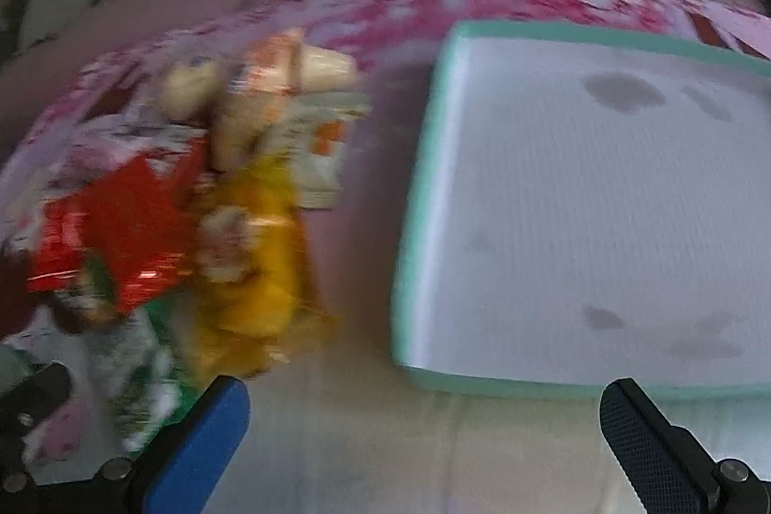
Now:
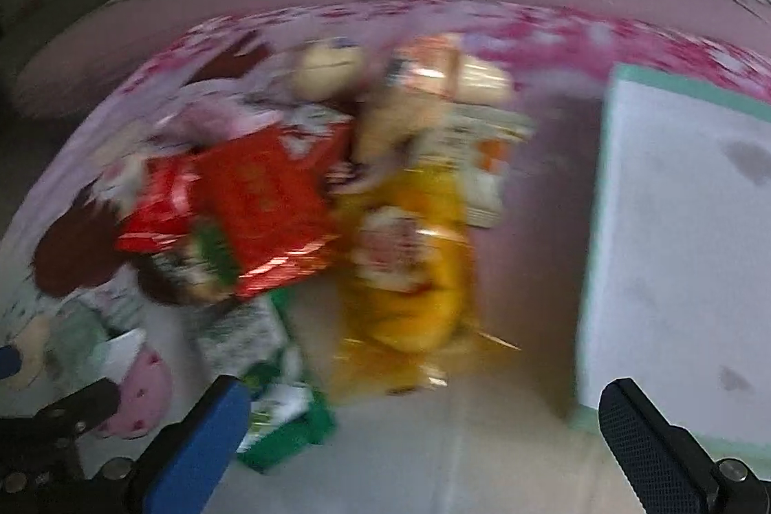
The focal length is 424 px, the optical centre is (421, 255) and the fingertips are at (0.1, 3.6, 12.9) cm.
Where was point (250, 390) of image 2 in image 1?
[132, 393]
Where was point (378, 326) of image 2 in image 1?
[220, 317]
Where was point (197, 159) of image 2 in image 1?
[82, 197]
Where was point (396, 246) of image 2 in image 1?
[227, 241]
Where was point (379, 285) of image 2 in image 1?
[215, 279]
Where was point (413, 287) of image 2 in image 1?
[240, 275]
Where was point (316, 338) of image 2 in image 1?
[189, 339]
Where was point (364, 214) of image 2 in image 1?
[203, 217]
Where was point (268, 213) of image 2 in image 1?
[136, 233]
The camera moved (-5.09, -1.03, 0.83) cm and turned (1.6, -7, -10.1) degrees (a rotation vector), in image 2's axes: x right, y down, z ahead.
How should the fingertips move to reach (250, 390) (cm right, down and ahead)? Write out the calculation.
Same point in image 1: (132, 393)
Lens distortion: too large to triangulate
Estimated depth ≈ 15.7 cm
Right of the camera ≈ -7.0 cm
Down from the camera ≈ 5.5 cm
From the fingertips = (right, down, depth) - fingertips = (-7.0, 5.5, 15.7) - (0.1, 3.6, 12.9) = (-7.1, 1.9, 2.8) cm
Is that point where the fingertips would close? no
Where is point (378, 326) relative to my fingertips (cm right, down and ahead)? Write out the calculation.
Same point in image 1: (220, 317)
Lens distortion: too large to triangulate
Estimated depth ≈ 16.3 cm
Right of the camera = (x - centre x) × depth / focal length = (378 - 421) × 16.3 / 424 = -1.7 cm
Down from the camera = (y - centre y) × depth / focal length = (326 - 255) × 16.3 / 424 = 2.7 cm
From the fingertips = (right, down, depth) - fingertips = (-1.7, 2.7, 16.3) - (0.1, 3.6, 12.9) = (-1.8, -0.9, 3.4) cm
Is that point where the fingertips would close? no
